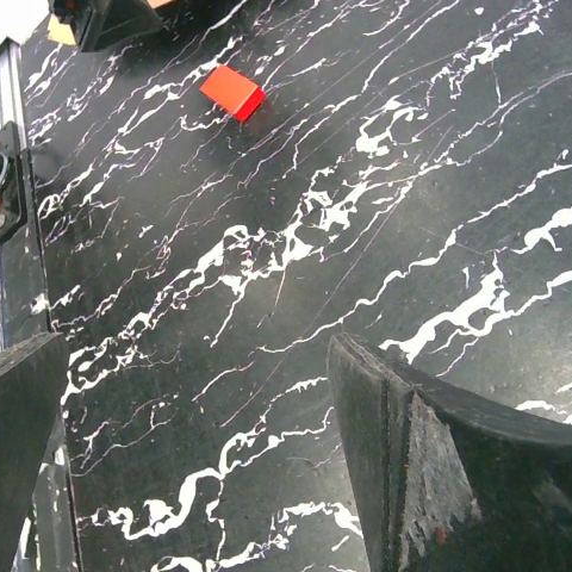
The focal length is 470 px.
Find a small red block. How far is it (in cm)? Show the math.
Location: (237, 94)
Edges: (222, 106), (244, 77)
Apparent size = sqrt((244 - 222)^2 + (106 - 77)^2) = 36 px
True size: about 2.8 cm
Distance from the camera = focal length * true size / apparent size = 470 * 2.8 / 36 = 36.6 cm
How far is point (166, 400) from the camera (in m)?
0.335
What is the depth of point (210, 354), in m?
0.325
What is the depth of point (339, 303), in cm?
28.2
